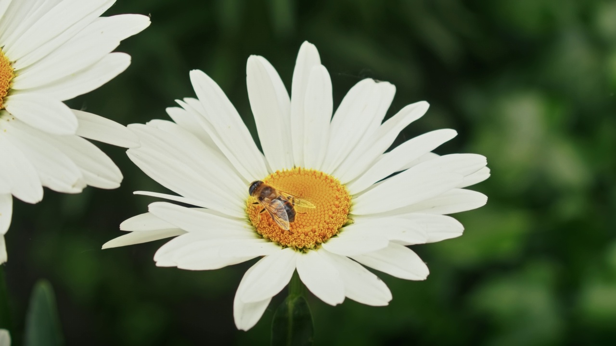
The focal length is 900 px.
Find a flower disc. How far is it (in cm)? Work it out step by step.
Pixel: (304, 217)
Opposite edges: (252, 223), (349, 195)
Apparent size = √((349 − 252)² + (223 − 195)²) = 101 px
True size ≈ 2.3 cm
Depth = focal length × true size ÷ apparent size = 900 × 2.3 ÷ 101 = 20.5 cm
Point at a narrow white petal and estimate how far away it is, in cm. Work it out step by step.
Pixel: (419, 183)
Opposite edges: (352, 212), (484, 157)
Apparent size = √((484 − 352)² + (212 − 157)²) = 143 px
True size ≈ 3.0 cm
Depth = focal length × true size ÷ apparent size = 900 × 3.0 ÷ 143 = 18.9 cm
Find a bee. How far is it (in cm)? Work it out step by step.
Pixel: (277, 203)
Opposite edges: (250, 186), (296, 213)
Apparent size = √((296 − 250)² + (213 − 186)²) = 53 px
True size ≈ 1.2 cm
Depth = focal length × true size ÷ apparent size = 900 × 1.2 ÷ 53 = 20.4 cm
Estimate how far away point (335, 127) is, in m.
0.213
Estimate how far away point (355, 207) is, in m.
0.203
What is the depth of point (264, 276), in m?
0.171
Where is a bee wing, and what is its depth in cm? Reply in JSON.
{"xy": [296, 200], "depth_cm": 20.8}
